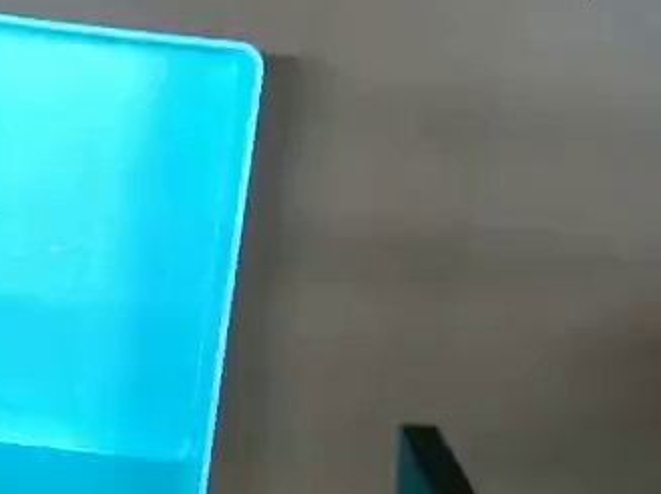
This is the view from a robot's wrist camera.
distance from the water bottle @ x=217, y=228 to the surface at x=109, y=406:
Can't see any water bottle
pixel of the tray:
x=33, y=233
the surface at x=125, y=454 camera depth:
569 millimeters
